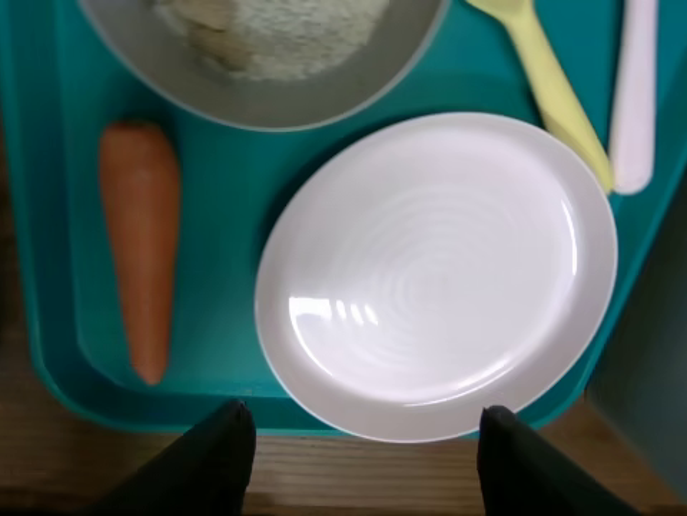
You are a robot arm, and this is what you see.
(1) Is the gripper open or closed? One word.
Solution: Open
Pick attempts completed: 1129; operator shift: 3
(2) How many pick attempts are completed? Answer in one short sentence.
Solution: 1129 pick attempts are completed.
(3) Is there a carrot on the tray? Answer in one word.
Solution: Yes
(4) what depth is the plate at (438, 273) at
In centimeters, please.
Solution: 24.3 cm
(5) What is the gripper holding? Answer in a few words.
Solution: It is holding nothing.
